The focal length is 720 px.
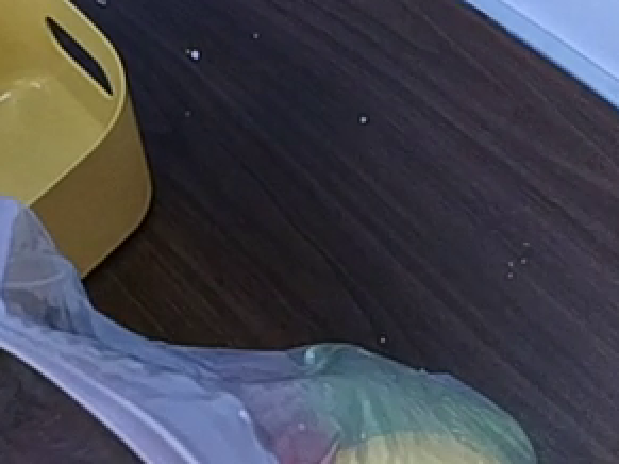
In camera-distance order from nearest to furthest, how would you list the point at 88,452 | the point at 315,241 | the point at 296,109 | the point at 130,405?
1. the point at 130,405
2. the point at 88,452
3. the point at 315,241
4. the point at 296,109

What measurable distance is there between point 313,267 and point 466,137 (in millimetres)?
138

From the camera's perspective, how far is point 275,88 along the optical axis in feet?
1.652

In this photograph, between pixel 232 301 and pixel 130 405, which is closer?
pixel 130 405

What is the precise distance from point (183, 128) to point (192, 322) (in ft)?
0.468

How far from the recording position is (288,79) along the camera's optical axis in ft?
1.661

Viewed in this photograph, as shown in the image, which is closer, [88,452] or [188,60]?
[88,452]

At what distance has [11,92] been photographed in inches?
19.98

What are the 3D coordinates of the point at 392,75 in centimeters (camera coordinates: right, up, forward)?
(6.0, 11.0, 50.3)

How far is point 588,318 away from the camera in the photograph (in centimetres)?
41.5

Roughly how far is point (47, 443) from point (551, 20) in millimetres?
463

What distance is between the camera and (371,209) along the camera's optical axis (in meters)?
0.456

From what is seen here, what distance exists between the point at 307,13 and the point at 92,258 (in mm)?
249

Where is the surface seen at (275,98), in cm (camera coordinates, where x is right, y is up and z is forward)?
(-2.4, 9.3, 50.0)

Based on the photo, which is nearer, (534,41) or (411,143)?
(411,143)

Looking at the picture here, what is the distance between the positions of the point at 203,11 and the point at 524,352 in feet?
1.137

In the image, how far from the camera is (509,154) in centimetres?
46.9

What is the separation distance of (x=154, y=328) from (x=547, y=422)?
9.40 inches

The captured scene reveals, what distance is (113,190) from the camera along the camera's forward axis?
39.6cm

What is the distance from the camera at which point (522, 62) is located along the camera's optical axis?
19.76 inches

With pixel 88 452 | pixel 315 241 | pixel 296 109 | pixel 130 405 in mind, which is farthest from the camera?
pixel 296 109

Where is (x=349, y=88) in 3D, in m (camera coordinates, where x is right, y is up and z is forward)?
(0.029, 0.100, 0.499)

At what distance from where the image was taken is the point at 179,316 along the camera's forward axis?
1.414 ft
